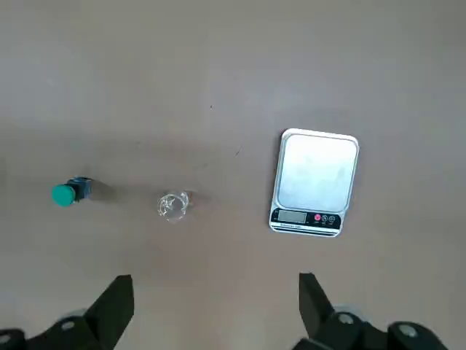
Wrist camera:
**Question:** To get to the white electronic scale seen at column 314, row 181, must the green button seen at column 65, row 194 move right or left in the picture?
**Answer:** right

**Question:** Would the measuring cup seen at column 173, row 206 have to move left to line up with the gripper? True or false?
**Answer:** false

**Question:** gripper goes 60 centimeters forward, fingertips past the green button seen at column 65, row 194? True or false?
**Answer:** true

